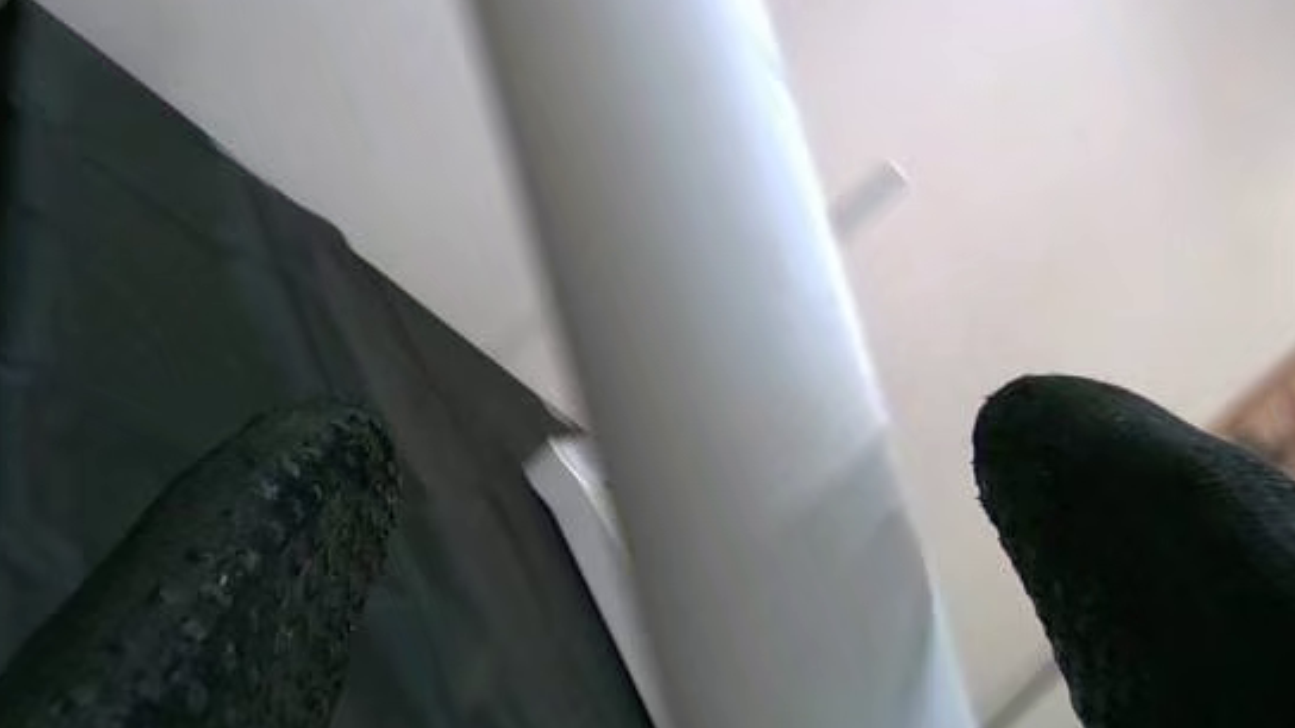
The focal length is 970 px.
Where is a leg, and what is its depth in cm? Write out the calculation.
Location: (689, 372)
Edge pixels: (579, 385), (854, 310)
Apparent size = sqrt((854 - 579)^2 + (385 - 310)^2) = 285 px
Physical size ≈ 2.9 cm
Depth = focal length * physical size / apparent size = 970 * 2.9 / 285 = 9.9 cm
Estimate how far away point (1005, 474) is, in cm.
9.6
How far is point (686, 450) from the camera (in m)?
0.091
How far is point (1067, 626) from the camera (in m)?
0.084
